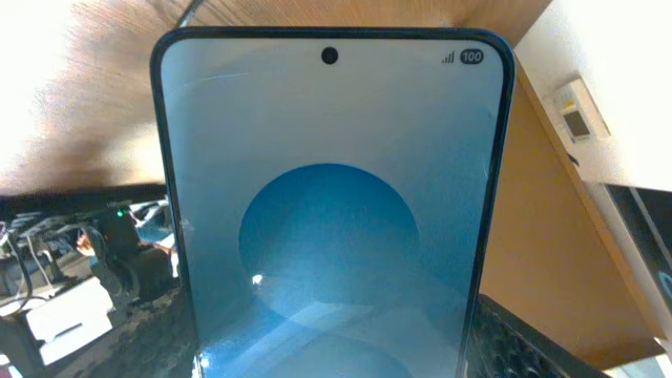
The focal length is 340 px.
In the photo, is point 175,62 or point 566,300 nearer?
point 175,62

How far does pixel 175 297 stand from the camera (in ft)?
0.275

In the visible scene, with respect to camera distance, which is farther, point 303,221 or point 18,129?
point 18,129

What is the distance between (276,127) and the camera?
0.242ft

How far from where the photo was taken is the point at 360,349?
0.295 feet

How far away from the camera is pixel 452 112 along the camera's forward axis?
2.83 inches

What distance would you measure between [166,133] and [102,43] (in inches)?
7.92

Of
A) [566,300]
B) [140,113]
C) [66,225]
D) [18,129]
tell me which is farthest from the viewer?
[566,300]

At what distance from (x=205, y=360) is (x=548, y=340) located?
8.3 cm

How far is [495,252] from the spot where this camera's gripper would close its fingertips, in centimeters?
87.3

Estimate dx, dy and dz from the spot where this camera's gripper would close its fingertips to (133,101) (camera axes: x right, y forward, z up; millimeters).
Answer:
(-178, 202, 111)

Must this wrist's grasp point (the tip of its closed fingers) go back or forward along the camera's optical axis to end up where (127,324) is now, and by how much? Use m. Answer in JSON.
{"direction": "back", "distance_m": 0.026}

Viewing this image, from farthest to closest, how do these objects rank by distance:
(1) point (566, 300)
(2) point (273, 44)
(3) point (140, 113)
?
(1) point (566, 300) > (3) point (140, 113) > (2) point (273, 44)

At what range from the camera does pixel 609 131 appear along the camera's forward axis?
57.7cm

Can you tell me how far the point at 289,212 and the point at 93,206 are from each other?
20.55 inches

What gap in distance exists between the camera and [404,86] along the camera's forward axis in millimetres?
71

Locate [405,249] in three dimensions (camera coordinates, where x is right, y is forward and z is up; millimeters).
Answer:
(16, 82, -14)

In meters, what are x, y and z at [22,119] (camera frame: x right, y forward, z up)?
(-0.237, 0.255, 0.053)

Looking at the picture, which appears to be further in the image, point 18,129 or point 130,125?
point 130,125

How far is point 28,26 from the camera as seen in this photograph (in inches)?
7.30

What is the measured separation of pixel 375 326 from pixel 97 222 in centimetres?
52.5

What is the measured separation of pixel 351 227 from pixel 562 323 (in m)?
0.978

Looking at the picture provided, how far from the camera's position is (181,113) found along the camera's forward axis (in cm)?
7.4

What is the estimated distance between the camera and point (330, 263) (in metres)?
0.083

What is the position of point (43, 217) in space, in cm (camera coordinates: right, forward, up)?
(-37.0, 42.6, -3.6)

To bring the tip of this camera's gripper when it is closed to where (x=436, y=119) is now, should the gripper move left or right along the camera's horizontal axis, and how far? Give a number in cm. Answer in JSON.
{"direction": "right", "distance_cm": 2.2}
